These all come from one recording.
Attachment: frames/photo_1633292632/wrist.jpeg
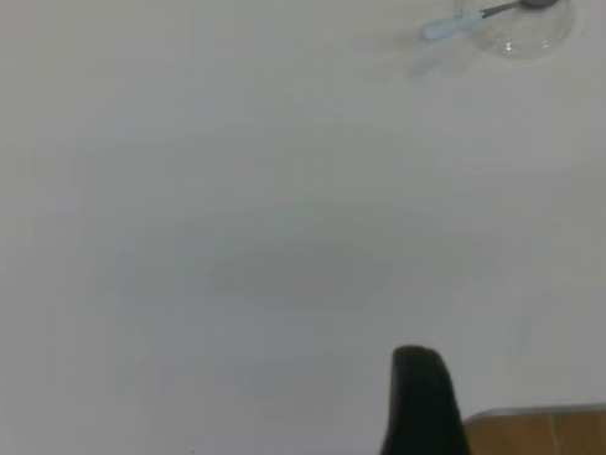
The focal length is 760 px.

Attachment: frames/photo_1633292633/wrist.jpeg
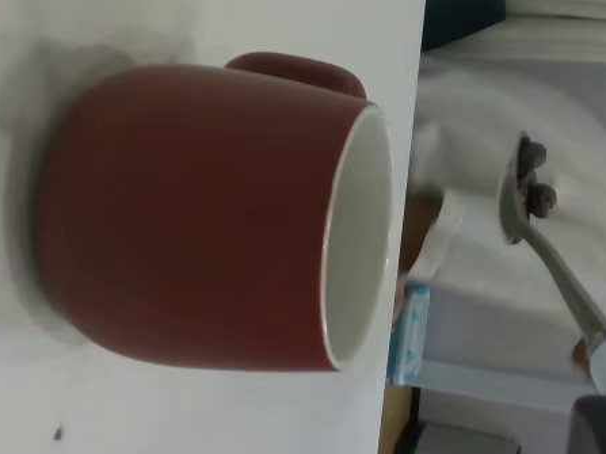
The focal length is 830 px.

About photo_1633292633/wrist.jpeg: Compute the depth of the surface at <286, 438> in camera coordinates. 0.502 m.
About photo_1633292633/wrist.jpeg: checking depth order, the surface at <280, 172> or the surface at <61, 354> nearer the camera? The surface at <280, 172>.
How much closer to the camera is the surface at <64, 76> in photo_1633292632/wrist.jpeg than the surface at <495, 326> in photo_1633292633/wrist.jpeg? 0.935 m.
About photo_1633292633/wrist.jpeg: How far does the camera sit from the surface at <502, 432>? 3.614 m.
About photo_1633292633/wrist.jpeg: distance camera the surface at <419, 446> 3.594 m.
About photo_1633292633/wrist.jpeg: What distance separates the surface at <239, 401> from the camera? 0.413 m.
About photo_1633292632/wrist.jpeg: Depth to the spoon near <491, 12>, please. 0.583 m.
